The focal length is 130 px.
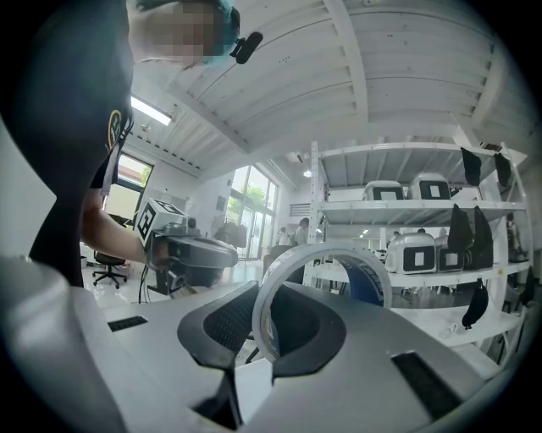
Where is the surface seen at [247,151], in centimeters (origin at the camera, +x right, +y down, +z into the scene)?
(-43.1, -122.6, 219.8)

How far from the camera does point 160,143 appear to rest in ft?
6.433

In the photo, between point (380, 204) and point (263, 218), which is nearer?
point (380, 204)

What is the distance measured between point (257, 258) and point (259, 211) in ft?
6.989

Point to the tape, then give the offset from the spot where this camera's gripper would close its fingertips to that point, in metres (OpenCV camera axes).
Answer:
[323,249], offset (0.047, -0.030, -0.016)

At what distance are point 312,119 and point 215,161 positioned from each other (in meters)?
2.223

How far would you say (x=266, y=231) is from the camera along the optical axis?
19.774 ft

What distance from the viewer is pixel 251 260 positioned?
5.287 metres

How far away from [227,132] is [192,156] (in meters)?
1.297

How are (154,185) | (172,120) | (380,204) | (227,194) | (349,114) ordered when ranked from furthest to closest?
(227,194) > (154,185) > (172,120) > (349,114) > (380,204)

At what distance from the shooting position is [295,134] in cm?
175.5

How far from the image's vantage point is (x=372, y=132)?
47.38 inches

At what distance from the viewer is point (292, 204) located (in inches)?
244.92

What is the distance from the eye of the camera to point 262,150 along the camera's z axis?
2.070 meters

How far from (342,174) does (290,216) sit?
16.614ft

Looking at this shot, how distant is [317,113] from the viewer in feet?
4.647

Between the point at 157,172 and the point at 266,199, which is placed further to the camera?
the point at 266,199

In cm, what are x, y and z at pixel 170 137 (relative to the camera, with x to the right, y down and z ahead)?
(-193.6, -155.6, 185.0)
